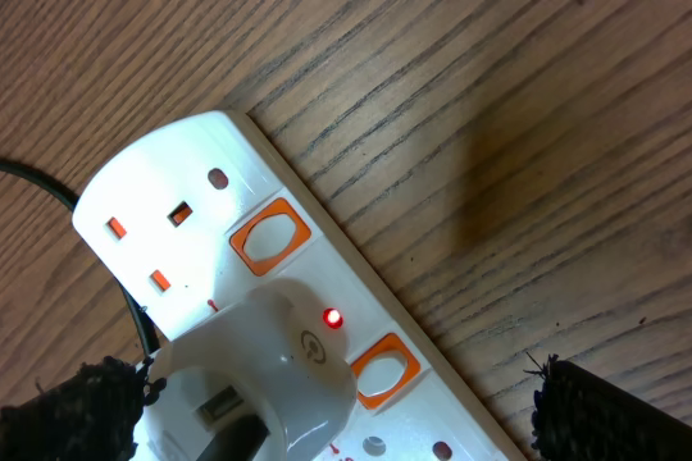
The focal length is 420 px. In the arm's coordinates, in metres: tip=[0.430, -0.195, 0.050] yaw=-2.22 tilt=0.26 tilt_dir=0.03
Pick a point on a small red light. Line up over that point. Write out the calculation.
Small red light: pixel (332, 319)
Spot straight below the gripper: (364, 317)
Offset right in the picture ≈ -0.009 m
Offset up in the picture ≈ 0.001 m
Picture right, in the arm's axes = (cos(yaw), sin(yaw)) = (cos(-2.22), sin(-2.22)) = (-0.605, -0.797)
Picture up, in the arm's axes = (-sin(yaw), cos(yaw)) = (0.797, -0.605)
Move = offset right × picture right + offset up × picture up = -0.009 × (-0.605, -0.797) + 0.001 × (0.797, -0.605) = (0.006, 0.007) m
Goal = tip + move = (0.430, -0.195) + (0.006, 0.007) = (0.436, -0.188) m
Length of the move = √(0.006² + 0.007²) = 0.009 m
Lined up to begin with (within 0.02 m)? 0.009 < 0.02, so yes
